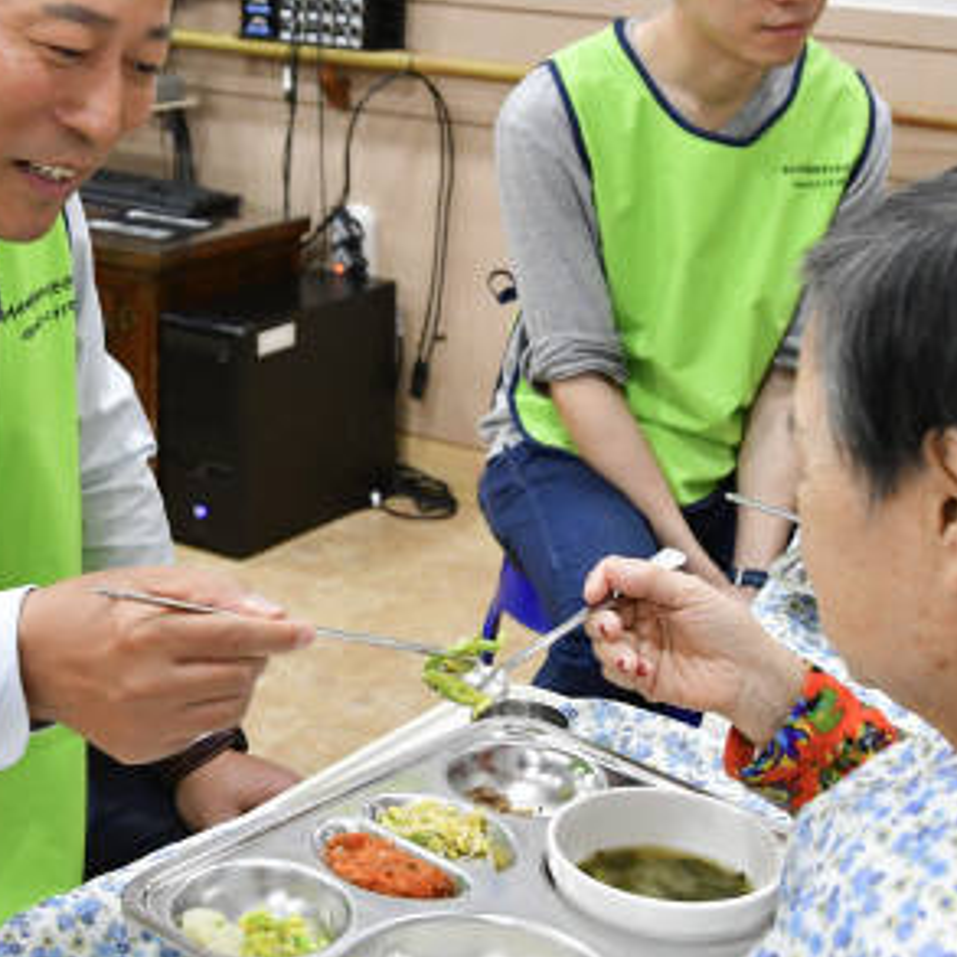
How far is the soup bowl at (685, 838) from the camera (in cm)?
122.9
